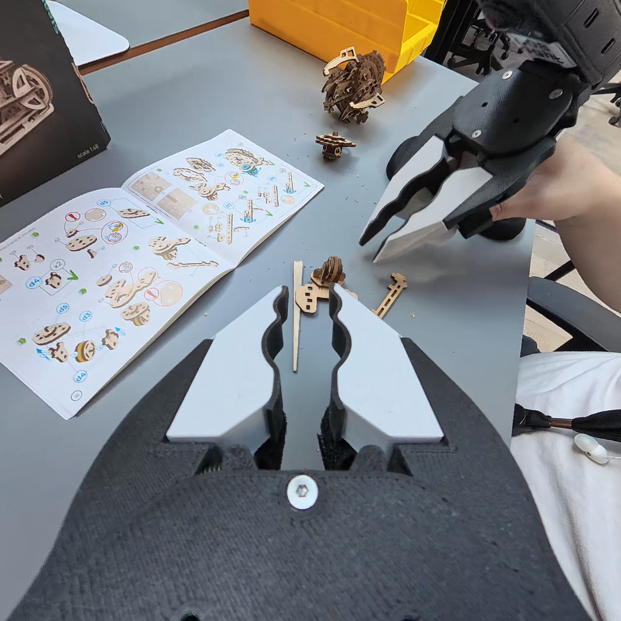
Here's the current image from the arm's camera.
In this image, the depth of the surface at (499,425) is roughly 21.1 cm.
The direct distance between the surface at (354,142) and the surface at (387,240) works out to 21.6 cm.
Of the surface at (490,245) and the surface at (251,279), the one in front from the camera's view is the surface at (251,279).
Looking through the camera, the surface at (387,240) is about 22.5 cm away.
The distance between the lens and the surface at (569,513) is 20.4 cm.
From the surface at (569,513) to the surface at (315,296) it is 26.3 cm.
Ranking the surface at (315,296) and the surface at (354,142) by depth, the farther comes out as the surface at (354,142).
